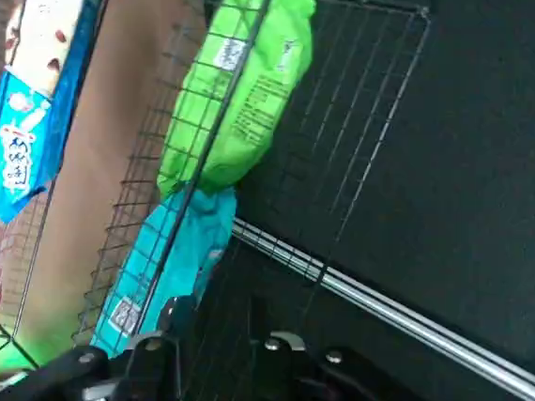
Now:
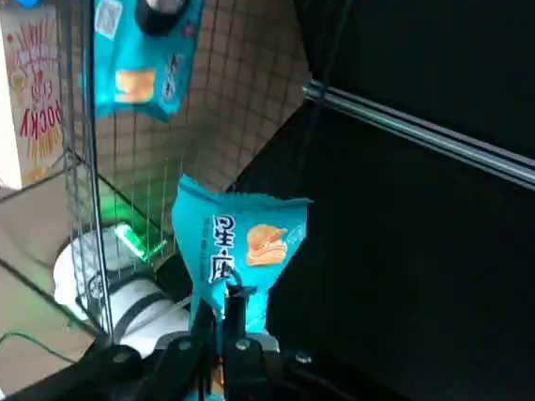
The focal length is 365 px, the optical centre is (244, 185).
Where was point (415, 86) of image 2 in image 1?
[321, 238]
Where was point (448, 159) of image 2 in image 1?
[347, 303]
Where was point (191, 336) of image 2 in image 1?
on the gripper
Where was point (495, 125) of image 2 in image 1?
[383, 278]
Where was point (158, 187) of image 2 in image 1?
[70, 328]
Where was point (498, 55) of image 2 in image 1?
[383, 227]
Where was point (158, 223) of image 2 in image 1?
hidden
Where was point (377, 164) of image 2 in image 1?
[289, 304]
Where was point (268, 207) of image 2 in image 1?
moved
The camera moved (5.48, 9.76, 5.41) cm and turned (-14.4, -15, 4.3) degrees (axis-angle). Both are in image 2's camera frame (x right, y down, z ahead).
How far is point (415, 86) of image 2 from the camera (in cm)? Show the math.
In image 1: (321, 238)
Lens distortion: small
With the camera's turn undone = (321, 238) rotated by (14.4, 15, -4.3) degrees = (430, 136)
Disparity in y = 136 - 86 = 50 px
Pixels from centre = 136 - 185 = -49 px
Depth = (focal length * move down - pixels from centre * move ahead) / disparity = (365 * 9.76 - (-49) * 5.41) / 50 = (3562.4 - (-265.09)) / 50 = 3827.49 / 50 = 76.5 cm
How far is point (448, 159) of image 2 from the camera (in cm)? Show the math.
In image 1: (347, 303)
Lens distortion: small
With the camera's turn undone = (347, 303) rotated by (14.4, 15, -4.3) degrees = (459, 203)
Disparity in y = 203 - 159 = 44 px
Pixels from centre = 203 - 185 = 18 px
Depth = (focal length * move down - pixels from centre * move ahead) / disparity = (365 * 9.76 - 18 * 5.41) / 44 = (3562.4 - 97.38) / 44 = 3465.02 / 44 = 78.8 cm
